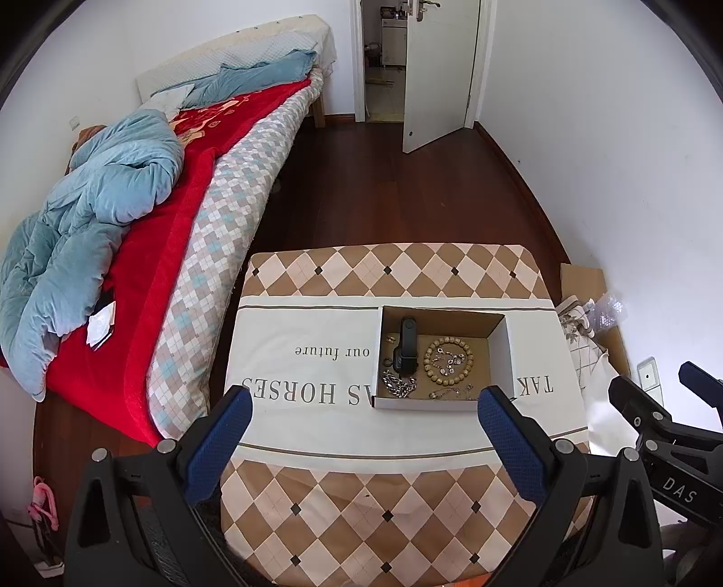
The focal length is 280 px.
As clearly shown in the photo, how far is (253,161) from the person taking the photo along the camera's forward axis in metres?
0.689

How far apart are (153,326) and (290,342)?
0.254 meters

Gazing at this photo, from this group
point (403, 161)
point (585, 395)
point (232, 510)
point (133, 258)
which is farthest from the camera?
point (403, 161)

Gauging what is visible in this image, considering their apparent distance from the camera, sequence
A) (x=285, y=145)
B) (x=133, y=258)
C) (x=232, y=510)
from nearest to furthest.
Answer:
(x=232, y=510) → (x=133, y=258) → (x=285, y=145)

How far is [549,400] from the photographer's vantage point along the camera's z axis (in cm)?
34.5

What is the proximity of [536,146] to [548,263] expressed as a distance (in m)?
0.644

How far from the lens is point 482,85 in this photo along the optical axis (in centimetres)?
141.4

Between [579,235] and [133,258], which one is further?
[579,235]

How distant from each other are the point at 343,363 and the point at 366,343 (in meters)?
0.045

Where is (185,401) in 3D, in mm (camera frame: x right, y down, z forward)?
(-290, 155, 365)

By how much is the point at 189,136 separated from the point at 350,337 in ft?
3.929

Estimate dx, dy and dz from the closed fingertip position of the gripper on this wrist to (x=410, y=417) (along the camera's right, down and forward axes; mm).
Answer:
(64, 115, 218)

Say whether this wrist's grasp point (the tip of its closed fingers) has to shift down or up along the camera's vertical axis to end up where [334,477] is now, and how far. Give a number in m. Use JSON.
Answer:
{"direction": "down", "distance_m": 0.187}

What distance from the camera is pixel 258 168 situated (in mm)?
687

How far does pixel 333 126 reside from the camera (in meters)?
1.780

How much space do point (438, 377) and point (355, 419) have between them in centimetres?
13.1

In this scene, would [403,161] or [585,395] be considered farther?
[403,161]

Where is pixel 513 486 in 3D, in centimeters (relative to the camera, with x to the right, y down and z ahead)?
(20.9, 25.2, 28.4)

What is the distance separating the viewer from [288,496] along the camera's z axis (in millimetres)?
293

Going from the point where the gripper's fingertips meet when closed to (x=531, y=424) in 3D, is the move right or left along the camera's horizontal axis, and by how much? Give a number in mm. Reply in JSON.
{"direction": "right", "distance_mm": 58}

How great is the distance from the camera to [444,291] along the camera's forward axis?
0.452 metres

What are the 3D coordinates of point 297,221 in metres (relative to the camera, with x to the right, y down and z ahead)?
(-0.302, -0.387, 1.202)

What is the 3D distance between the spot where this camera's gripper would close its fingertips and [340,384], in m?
0.259

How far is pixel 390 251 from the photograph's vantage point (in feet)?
1.629

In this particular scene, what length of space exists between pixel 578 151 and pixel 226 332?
4.563 ft

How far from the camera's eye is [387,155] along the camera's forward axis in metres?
1.505

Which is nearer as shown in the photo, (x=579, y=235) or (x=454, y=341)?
(x=454, y=341)
